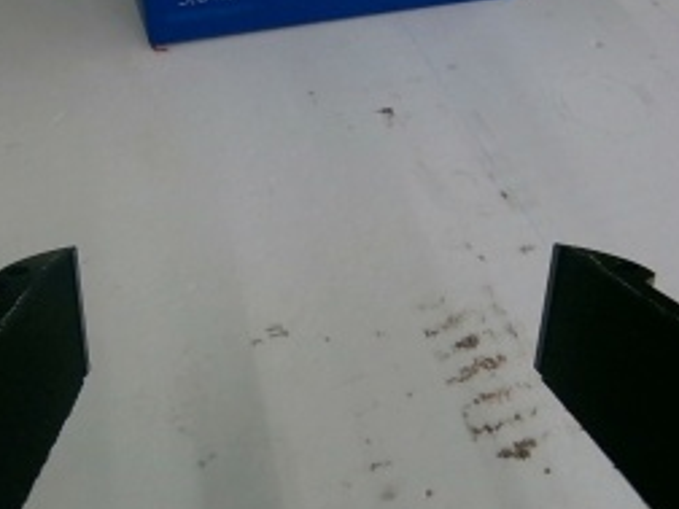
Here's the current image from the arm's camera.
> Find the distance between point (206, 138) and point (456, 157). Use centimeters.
It's about 13.0 cm.
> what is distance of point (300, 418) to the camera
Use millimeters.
That's 229 mm.
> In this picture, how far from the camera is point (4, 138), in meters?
It's roughly 0.276 m from the lens.
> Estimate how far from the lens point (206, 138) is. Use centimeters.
It's about 29.6 cm away.
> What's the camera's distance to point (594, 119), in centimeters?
Close to 34.7 cm.
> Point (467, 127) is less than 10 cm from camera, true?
No
